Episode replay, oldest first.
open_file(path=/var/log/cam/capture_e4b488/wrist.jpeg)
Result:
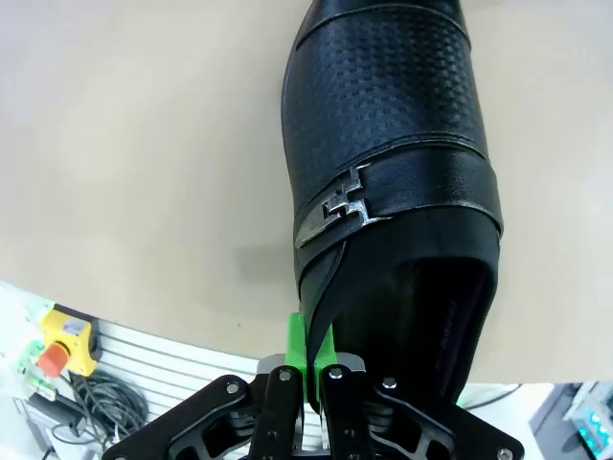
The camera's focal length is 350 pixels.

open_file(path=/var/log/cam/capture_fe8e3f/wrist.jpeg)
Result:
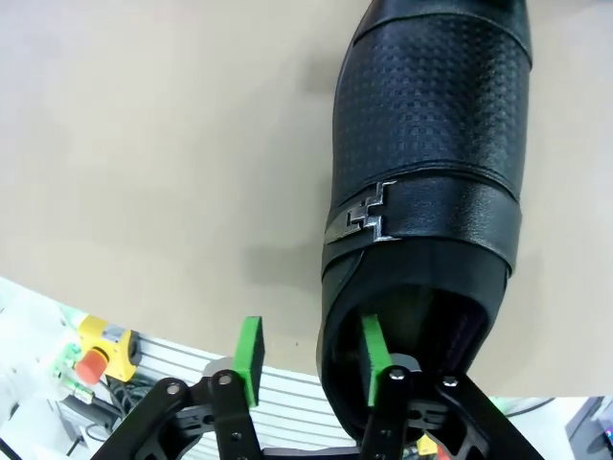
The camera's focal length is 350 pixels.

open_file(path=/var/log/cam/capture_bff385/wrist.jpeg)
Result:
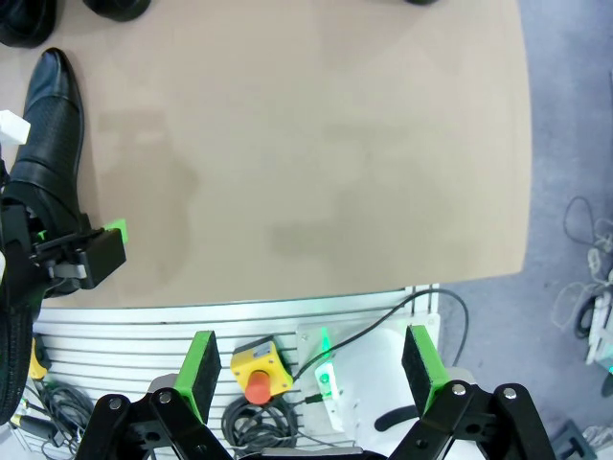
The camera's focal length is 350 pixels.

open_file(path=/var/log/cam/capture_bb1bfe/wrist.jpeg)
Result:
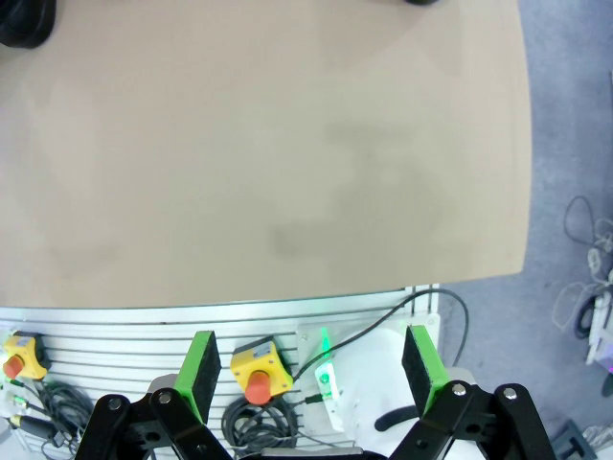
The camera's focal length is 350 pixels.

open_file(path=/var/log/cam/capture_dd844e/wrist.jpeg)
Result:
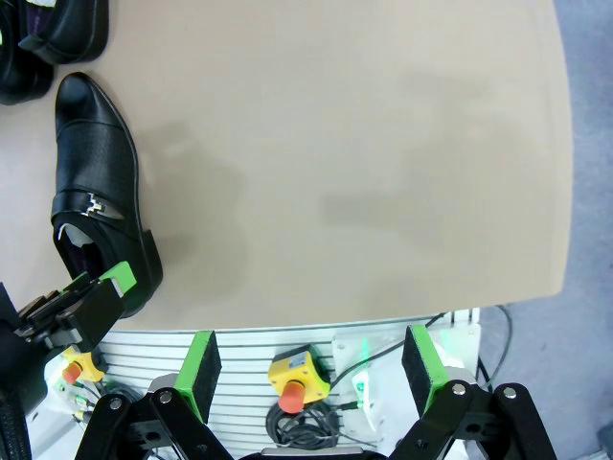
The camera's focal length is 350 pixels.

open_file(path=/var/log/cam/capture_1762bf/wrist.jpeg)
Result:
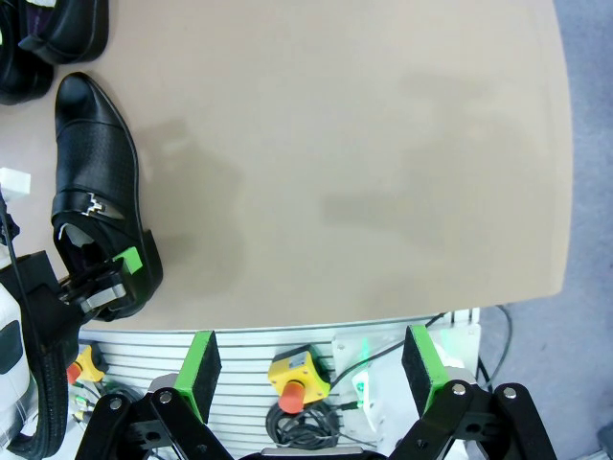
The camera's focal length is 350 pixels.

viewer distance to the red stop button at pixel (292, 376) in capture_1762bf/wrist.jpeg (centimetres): 51.1
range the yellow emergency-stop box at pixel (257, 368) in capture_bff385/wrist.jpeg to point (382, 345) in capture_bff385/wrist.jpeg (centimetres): 19.3
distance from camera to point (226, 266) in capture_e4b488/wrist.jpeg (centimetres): 23.8
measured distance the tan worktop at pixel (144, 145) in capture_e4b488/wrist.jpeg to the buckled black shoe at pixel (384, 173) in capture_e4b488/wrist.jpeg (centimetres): 16.7
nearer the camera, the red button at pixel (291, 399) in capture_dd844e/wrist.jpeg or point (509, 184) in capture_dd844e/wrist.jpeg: point (509, 184) in capture_dd844e/wrist.jpeg
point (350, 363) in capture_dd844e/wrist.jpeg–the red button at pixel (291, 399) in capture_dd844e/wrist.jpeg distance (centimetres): 11.8
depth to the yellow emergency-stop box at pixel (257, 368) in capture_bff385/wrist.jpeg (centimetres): 49.4
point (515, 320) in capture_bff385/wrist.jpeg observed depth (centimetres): 145.8
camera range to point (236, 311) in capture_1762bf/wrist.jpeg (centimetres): 38.9
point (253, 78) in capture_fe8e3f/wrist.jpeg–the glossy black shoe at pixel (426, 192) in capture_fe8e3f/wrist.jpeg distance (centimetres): 11.7
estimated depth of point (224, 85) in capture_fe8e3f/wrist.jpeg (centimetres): 17.8
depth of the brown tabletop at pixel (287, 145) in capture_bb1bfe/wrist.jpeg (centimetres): 34.1
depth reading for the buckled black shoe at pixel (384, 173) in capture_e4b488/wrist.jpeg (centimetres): 11.3
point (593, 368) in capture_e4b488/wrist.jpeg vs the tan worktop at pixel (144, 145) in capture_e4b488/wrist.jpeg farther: point (593, 368) in capture_e4b488/wrist.jpeg
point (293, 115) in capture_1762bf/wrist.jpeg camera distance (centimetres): 30.8
